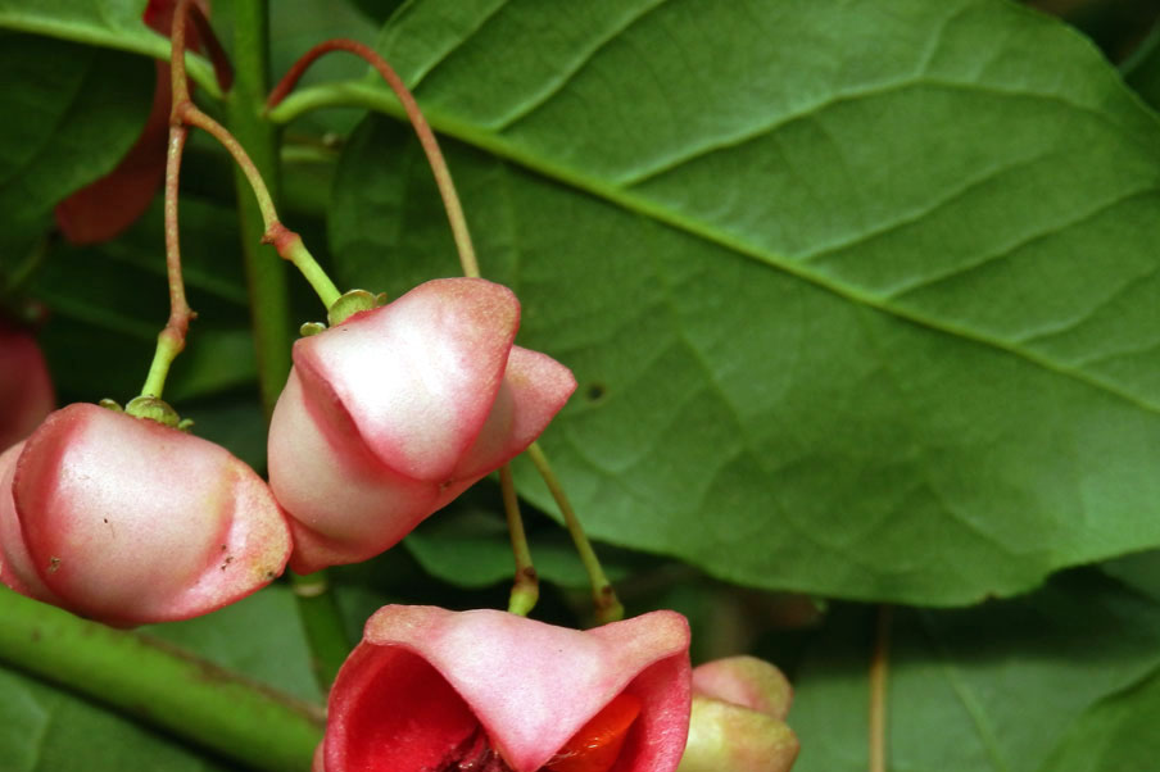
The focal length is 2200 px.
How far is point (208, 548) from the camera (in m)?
0.089
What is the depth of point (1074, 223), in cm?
11.1
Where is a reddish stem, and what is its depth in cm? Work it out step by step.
Location: (415, 125)
Edge pixels: (322, 41), (480, 272)
Apparent size = sqrt((480 - 322)**2 + (272 - 41)**2) = 280 px
Actual size ~ 1.3 cm
Distance = focal length * actual size / apparent size = 2200 * 1.3 / 280 = 10.2 cm
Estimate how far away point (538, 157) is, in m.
0.111
